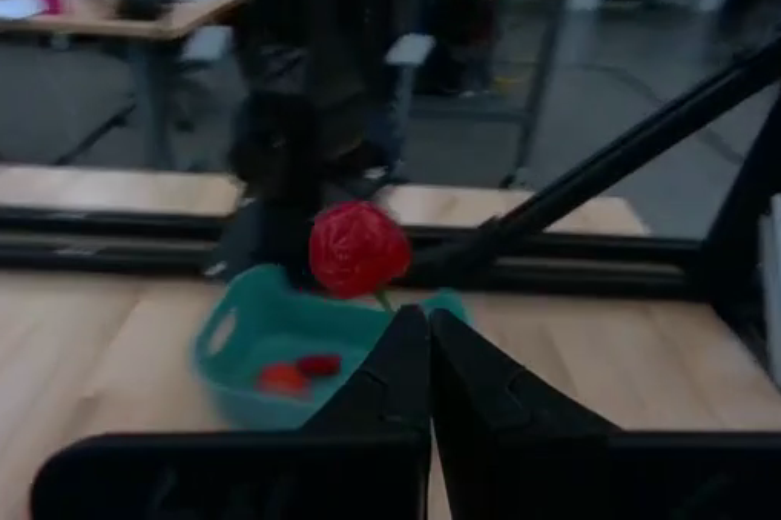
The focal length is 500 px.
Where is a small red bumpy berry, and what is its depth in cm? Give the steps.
Location: (316, 365)
Opposite edges: (296, 365), (339, 365)
Size in the image = 339 - 296 = 43 px
True size ≈ 2.9 cm
Depth = focal length * true size / size in the image = 500 * 2.9 / 43 = 33.7 cm
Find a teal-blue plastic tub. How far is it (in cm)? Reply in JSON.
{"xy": [272, 325], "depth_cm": 35.3}
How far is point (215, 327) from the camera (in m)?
0.30
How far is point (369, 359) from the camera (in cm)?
7.9
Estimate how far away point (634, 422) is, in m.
0.33
